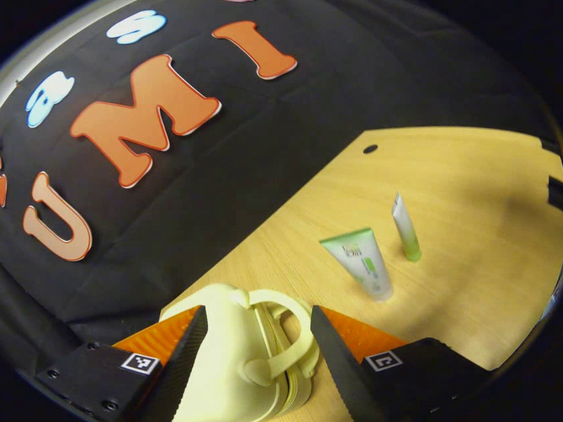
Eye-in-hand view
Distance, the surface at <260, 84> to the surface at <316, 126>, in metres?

0.224 m

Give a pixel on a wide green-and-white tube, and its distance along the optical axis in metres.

<363, 261>, 0.206 m

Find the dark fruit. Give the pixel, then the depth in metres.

not in this picture

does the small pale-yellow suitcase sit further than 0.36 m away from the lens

nope

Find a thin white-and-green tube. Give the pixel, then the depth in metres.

<405, 228>, 0.232 m

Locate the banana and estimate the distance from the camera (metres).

no banana in this image

